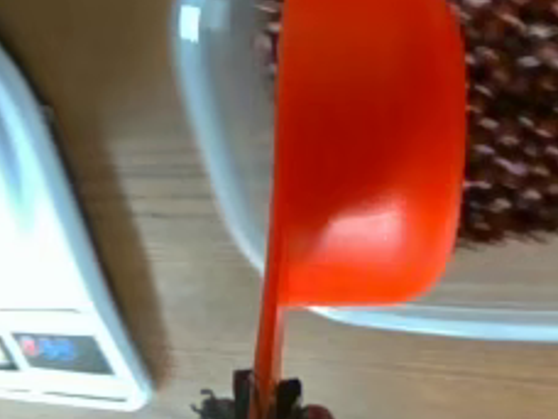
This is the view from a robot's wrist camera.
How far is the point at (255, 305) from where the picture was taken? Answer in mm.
344 millimetres
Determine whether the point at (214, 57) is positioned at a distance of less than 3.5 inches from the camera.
No
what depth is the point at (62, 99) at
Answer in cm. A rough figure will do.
35 centimetres
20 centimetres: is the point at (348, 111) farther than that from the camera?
No
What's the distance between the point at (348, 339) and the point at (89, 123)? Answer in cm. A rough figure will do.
15 centimetres
